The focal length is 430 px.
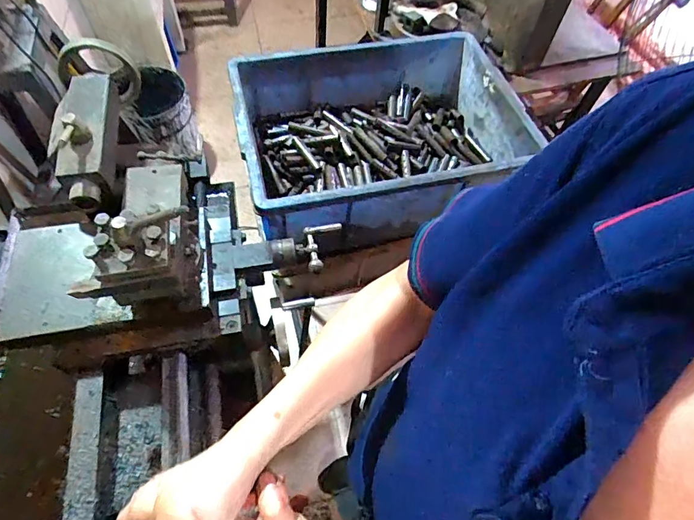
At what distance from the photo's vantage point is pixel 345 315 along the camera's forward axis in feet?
1.220

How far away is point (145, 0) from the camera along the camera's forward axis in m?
1.499

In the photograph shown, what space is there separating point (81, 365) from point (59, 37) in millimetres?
958

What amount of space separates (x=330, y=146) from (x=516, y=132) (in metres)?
0.333

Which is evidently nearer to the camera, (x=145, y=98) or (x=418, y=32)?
(x=418, y=32)

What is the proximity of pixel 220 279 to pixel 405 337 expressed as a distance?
0.884 feet

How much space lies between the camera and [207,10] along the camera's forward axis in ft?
7.281

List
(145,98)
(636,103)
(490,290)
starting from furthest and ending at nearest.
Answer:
1. (145,98)
2. (490,290)
3. (636,103)

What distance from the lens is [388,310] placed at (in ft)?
1.204

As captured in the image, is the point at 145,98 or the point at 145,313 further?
the point at 145,98

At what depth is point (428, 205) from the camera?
0.712 metres

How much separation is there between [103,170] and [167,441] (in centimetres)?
31.0

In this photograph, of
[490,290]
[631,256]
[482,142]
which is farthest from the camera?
[482,142]

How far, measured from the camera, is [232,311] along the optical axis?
0.536m

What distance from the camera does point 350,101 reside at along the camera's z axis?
929 millimetres

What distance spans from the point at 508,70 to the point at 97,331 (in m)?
1.134

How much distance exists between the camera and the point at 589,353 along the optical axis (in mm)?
161

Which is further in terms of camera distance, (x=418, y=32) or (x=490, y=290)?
(x=418, y=32)

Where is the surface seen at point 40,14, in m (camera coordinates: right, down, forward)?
(-0.724, -0.580, 1.005)

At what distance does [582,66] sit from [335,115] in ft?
2.566

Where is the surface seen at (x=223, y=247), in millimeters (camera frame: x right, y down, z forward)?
(-164, -16, 566)

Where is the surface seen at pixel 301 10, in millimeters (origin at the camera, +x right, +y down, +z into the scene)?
(-260, -1418, 2447)

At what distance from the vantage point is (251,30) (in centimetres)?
241.9
